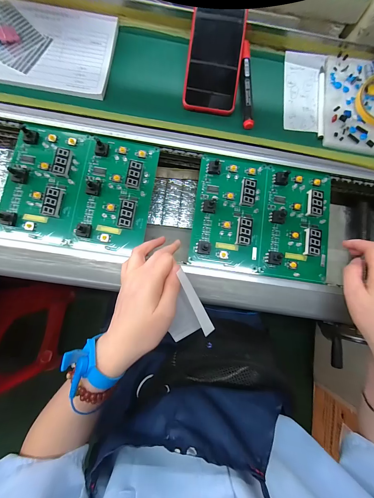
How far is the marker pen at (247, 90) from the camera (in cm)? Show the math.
Opposite edges: (244, 40), (249, 129)
Actual span across the view ≈ 13.6 cm
Span in pixels = sqrt((249 - 244)^2 + (129 - 40)^2) = 89 px
Focal length ≈ 230 px
Depth = focal length * actual span / span in pixels = 230 * 13.6 / 89 = 35.1 cm
